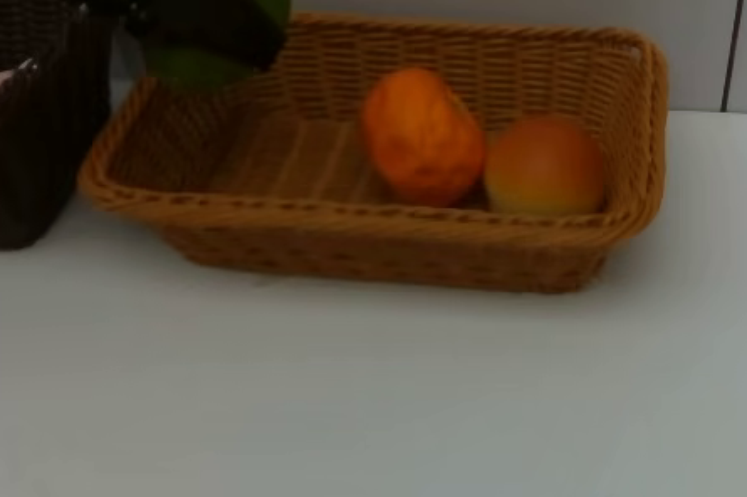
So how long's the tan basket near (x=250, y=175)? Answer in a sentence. That's around 273 millimetres.
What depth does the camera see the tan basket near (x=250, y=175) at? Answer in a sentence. I'd estimate 565 millimetres.
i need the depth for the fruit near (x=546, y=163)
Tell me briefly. About 491 millimetres from the camera.
